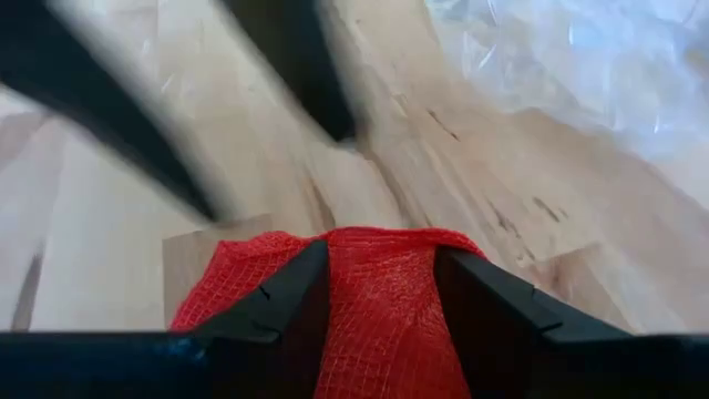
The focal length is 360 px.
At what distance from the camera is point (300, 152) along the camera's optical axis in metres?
0.161

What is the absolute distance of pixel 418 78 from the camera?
19.4 cm

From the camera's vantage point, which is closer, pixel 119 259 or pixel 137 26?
pixel 119 259

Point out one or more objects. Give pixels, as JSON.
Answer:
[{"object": "red mesh bandage", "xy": [366, 299]}]

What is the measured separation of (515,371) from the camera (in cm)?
6.7

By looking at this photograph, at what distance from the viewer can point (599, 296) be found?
12.5 centimetres

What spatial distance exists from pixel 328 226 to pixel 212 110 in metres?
0.088

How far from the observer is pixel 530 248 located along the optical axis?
5.31 inches

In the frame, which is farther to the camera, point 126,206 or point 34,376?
point 126,206

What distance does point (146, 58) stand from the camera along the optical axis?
0.648 feet

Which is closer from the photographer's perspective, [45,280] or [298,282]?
[298,282]

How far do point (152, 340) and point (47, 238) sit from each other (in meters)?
0.134

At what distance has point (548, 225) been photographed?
0.141 m

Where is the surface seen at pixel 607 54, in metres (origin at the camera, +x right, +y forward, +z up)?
(0.151, 0.210, 0.085)

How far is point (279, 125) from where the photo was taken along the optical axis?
6.71 inches

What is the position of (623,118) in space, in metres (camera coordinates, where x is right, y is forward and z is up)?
(0.136, 0.179, 0.040)

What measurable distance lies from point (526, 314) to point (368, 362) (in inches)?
1.82

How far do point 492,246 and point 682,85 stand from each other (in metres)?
0.161
